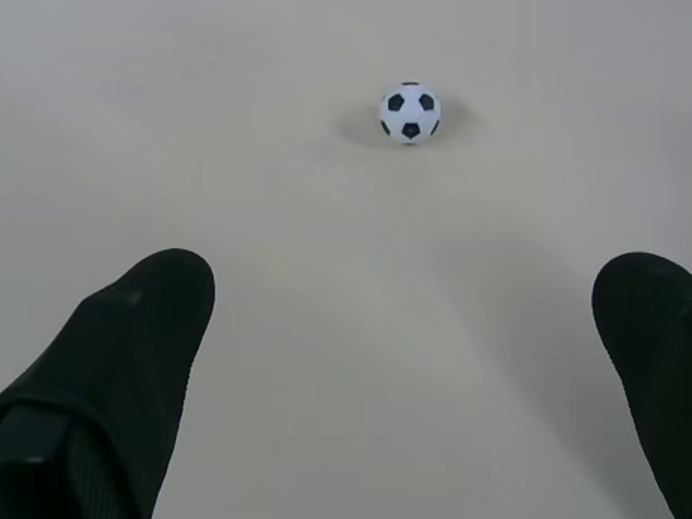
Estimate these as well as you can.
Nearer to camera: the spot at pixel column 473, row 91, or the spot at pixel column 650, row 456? spot at pixel column 650, row 456
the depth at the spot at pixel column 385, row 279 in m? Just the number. 0.192
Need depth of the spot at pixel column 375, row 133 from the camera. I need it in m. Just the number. 0.226
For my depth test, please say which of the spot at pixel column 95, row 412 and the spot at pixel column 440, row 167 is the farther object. spot at pixel column 440, row 167
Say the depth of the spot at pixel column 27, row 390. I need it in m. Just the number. 0.063
